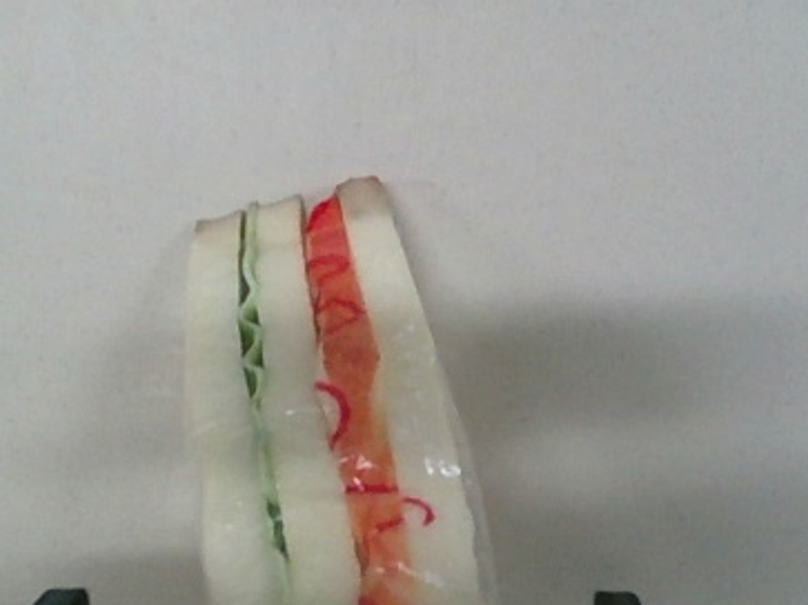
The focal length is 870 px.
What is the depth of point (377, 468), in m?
0.156
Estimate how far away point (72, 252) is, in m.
0.208
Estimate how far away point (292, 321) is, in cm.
18.1
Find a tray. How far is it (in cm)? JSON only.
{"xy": [764, 94], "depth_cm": 21.9}
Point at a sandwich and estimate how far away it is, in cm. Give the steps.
Position in the image: (334, 541)
Edges: (201, 538), (480, 509)
Size in pixels = sqrt((480 - 201)^2 + (538 - 509)^2) = 281 px
Actual size: about 4.8 cm
Distance = focal length * actual size / size in pixels = 870 * 4.8 / 281 = 14.9 cm
